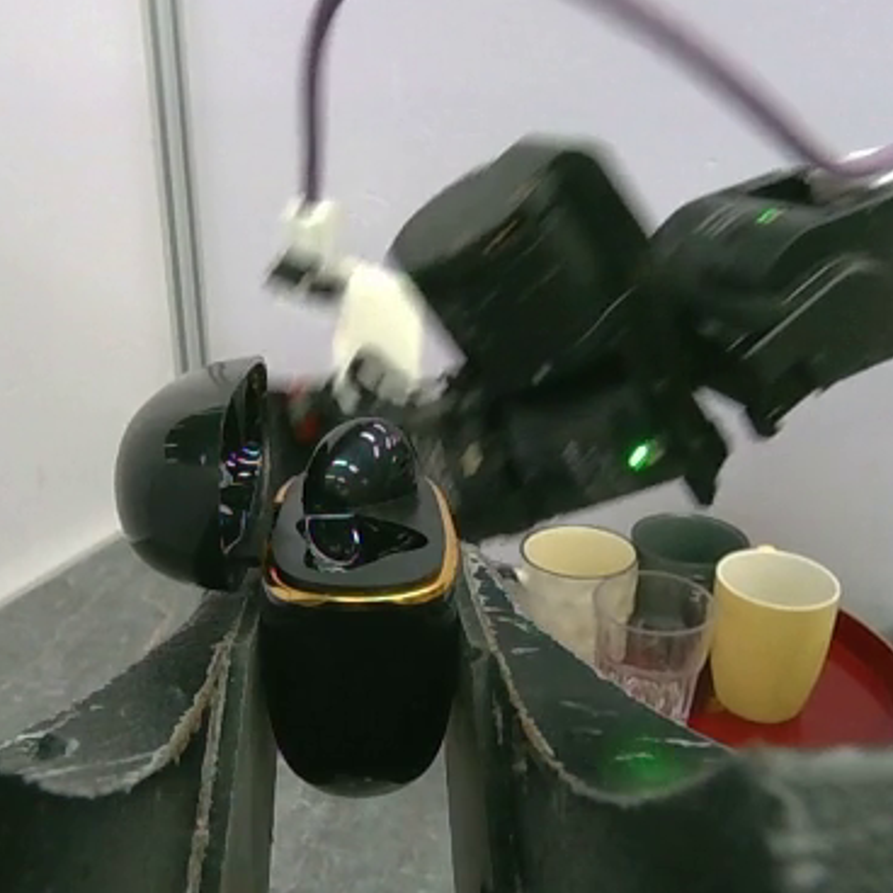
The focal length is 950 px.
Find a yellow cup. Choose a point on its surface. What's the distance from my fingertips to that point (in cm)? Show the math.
Where the fingertips would meet: at (367, 569), depth ≈ 14.9 cm
Yellow cup: at (777, 598), depth ≈ 66.3 cm
Ahead = object depth - fingertip depth = 66.3 - 14.9 = 51.4 cm
Right of the fingertips ≈ 28.1 cm
Down from the fingertips ≈ 8.5 cm
Distance = √(ahead² + right² + down²) = √(51.4² + 28.1² + 8.5²) = 59.2 cm
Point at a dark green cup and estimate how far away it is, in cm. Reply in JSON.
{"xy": [685, 544], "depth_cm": 75.0}
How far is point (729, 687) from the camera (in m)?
0.67
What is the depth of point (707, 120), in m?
0.74
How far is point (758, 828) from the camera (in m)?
0.04
